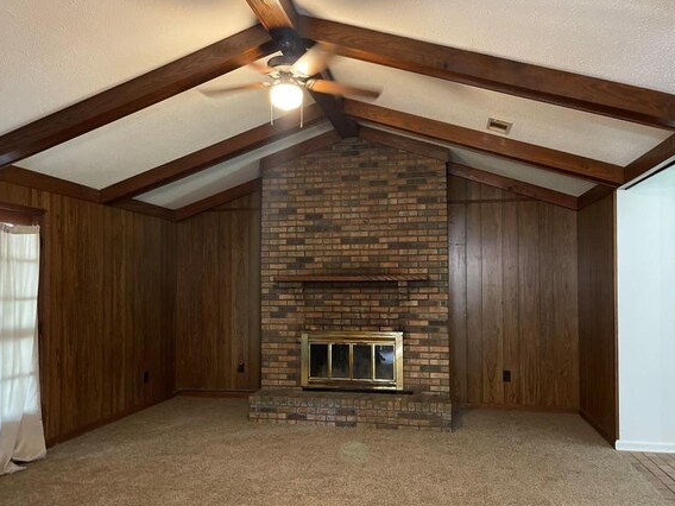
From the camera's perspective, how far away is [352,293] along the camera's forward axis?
5443 millimetres

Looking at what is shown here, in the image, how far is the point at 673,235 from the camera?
436cm

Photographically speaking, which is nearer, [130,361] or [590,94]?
[590,94]

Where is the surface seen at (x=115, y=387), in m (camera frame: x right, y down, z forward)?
(-2.25, 1.37, 5.18)

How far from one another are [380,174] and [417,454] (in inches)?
111

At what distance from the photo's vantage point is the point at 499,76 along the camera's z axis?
118 inches

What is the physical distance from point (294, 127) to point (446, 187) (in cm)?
173

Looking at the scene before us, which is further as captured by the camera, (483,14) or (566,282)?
(566,282)

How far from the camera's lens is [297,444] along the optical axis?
4389 millimetres

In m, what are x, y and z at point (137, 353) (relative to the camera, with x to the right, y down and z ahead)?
(-2.19, 1.10, 5.58)

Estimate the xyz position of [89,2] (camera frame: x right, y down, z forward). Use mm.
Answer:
(-1216, -1226, 2534)

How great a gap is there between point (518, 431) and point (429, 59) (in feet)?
11.4

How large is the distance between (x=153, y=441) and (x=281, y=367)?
1.50 meters

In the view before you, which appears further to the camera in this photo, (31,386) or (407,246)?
(407,246)

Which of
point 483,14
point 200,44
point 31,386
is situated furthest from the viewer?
point 31,386

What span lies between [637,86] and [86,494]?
4113 millimetres

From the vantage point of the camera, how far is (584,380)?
539 centimetres

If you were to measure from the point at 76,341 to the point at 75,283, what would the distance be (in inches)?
20.8

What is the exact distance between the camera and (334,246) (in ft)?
18.2

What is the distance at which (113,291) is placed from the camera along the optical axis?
5.17m

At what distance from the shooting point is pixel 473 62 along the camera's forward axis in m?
3.00

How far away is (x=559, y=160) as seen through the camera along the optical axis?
424cm

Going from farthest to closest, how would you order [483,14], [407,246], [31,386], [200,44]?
[407,246] → [31,386] → [200,44] → [483,14]
